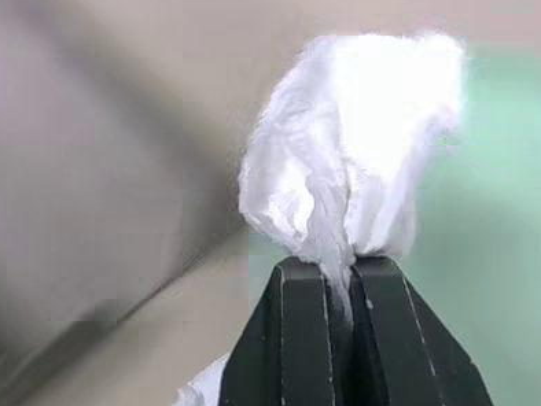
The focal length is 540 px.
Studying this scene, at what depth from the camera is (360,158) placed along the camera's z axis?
0.099 m

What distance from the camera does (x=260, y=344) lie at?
7.2cm

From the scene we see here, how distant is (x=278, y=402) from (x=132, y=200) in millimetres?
147

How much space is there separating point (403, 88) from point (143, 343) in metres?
0.116

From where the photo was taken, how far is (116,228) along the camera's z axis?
192 millimetres

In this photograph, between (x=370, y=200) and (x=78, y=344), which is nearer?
(x=370, y=200)

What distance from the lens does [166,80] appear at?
22.4cm

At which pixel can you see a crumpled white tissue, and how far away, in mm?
(360, 143), 100 mm

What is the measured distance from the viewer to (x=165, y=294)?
0.183 meters

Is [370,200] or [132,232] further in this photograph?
[132,232]

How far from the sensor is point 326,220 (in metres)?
0.093

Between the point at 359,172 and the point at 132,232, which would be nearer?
the point at 359,172

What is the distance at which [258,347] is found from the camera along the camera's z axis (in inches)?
2.81

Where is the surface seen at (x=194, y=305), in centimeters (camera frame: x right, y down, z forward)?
(-2.6, 3.5, 18.3)

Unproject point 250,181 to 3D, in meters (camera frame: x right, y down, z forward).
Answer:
(-0.004, -0.004, 0.107)

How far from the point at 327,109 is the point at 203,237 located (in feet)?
0.335

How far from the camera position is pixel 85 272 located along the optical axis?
0.595ft

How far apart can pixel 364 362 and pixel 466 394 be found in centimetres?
1.3
